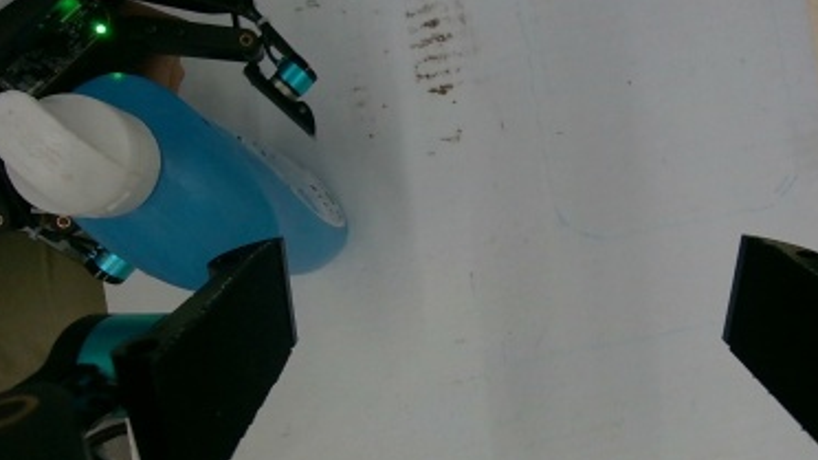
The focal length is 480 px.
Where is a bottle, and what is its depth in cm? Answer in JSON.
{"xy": [174, 190], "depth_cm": 14.5}
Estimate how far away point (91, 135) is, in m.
0.123
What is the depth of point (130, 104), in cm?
14.8
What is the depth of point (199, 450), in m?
0.066
